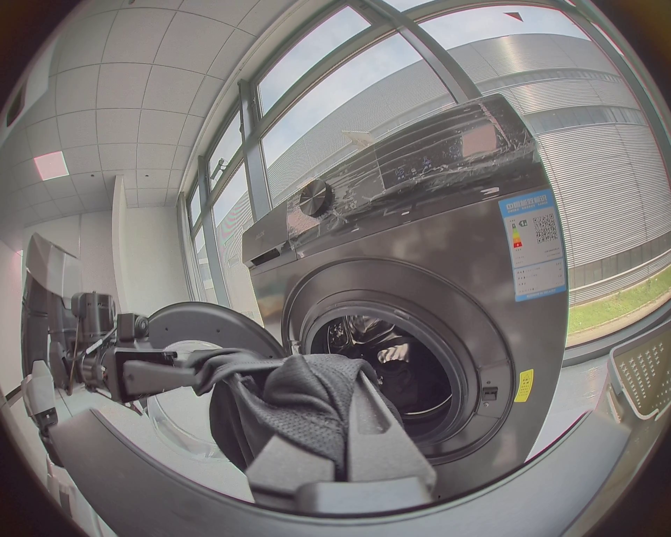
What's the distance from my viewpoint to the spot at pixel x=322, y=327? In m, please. 0.346 m
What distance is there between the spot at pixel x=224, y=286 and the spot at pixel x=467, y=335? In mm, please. 2775 mm
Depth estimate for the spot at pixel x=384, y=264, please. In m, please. 0.238 m
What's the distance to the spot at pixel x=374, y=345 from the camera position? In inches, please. 23.4 in
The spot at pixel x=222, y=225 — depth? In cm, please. 216.8 cm
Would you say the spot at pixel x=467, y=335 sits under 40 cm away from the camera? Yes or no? Yes
